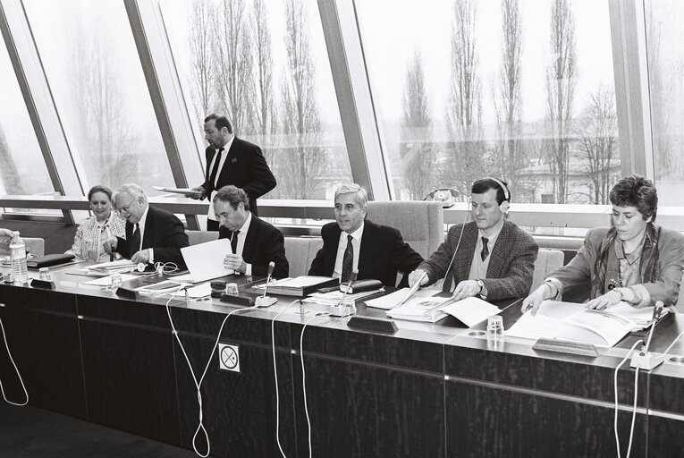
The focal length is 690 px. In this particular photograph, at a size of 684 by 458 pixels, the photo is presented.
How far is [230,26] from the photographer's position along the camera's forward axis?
5527 millimetres

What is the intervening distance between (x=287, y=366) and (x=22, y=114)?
6076 mm

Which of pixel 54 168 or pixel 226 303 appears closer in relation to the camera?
pixel 226 303

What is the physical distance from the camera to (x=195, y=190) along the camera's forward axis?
17.1 feet

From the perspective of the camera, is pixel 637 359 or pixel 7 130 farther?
pixel 7 130

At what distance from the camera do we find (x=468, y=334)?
7.46ft

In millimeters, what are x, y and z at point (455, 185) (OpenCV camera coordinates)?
(804, -307, 4875)

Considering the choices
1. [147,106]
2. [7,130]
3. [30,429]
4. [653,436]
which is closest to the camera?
[653,436]

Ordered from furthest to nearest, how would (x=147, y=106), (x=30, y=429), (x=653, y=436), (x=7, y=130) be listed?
(x=7, y=130) > (x=147, y=106) > (x=30, y=429) > (x=653, y=436)

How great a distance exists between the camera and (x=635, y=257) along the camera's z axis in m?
2.73

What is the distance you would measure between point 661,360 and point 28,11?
679 centimetres

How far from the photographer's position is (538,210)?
171 inches

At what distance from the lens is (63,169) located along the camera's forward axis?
717 cm

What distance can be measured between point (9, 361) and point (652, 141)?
3.78m

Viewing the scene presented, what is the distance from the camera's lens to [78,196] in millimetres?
7082

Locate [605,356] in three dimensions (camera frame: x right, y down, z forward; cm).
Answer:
(76, 37, 198)

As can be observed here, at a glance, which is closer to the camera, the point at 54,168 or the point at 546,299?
the point at 546,299

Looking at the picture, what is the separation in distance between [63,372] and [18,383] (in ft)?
1.28

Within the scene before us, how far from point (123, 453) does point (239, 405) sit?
0.77 m

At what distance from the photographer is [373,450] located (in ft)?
7.84

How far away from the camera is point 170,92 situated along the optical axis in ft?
19.2

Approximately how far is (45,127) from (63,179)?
1.82 feet

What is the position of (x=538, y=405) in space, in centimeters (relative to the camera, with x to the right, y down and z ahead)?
(58, 52, 202)
